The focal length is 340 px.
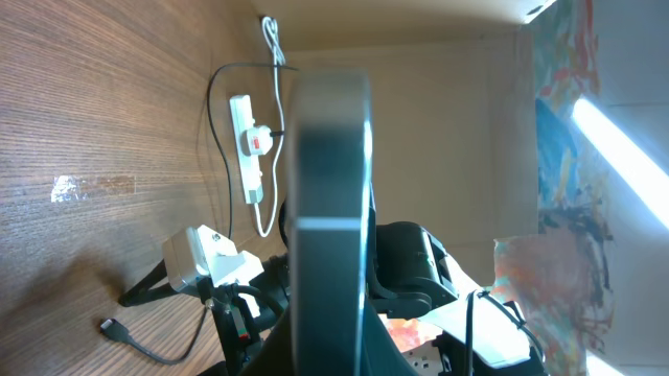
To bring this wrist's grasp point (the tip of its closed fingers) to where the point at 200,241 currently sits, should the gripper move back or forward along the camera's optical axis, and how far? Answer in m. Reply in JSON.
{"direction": "forward", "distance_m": 0.138}

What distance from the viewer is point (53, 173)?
0.771 feet

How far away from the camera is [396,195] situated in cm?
105.4

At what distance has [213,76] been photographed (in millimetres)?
523

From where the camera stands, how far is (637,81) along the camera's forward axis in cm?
227.5

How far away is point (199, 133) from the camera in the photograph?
46.6cm

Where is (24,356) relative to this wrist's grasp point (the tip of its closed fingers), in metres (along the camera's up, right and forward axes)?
(-0.071, -0.192, 0.114)

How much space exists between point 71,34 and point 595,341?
329.6 centimetres

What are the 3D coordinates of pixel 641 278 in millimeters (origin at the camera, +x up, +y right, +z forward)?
(-641, 2196, 2405)

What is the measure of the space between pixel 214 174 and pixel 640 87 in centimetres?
293.8

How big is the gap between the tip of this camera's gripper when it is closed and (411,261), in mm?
209

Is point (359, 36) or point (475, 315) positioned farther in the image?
point (359, 36)

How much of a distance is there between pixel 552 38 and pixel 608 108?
60.8 cm

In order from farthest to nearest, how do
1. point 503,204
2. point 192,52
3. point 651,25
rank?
1. point 651,25
2. point 503,204
3. point 192,52

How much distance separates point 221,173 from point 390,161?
0.622m

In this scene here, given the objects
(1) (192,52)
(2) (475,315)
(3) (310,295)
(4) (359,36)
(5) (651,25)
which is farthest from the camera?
(5) (651,25)

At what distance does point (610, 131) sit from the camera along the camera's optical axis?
1967 millimetres

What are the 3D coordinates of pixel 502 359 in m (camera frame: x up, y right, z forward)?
(-0.200, 0.196, 0.393)

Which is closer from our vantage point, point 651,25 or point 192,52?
point 192,52

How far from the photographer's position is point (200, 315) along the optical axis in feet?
1.447

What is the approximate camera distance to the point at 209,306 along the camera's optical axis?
24.7 cm

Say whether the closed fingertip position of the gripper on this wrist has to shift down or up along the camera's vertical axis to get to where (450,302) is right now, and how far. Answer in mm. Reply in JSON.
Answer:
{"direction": "down", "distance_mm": 68}

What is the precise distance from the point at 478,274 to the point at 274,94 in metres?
0.835

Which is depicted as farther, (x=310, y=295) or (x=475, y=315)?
(x=475, y=315)

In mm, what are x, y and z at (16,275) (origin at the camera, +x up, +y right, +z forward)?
(-53, -196, 206)

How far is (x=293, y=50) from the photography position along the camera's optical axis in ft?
3.358

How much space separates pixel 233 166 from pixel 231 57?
0.199m
